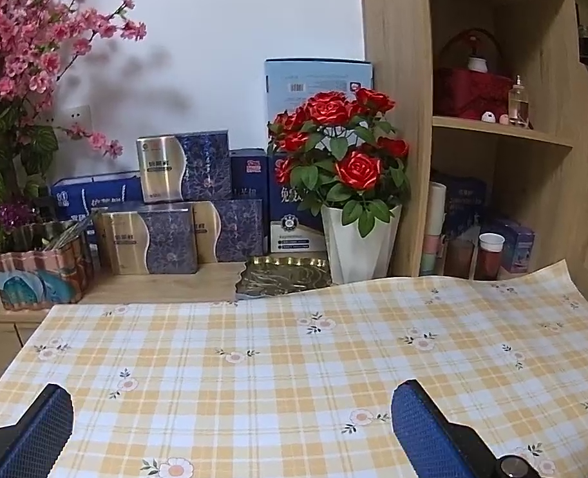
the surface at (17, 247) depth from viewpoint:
831 millimeters
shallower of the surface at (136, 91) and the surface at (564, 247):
the surface at (564, 247)
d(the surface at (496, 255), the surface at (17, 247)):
1190 millimeters
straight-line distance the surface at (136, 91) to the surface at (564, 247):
1182 millimeters
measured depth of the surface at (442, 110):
967 millimeters
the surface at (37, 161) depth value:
949 millimeters
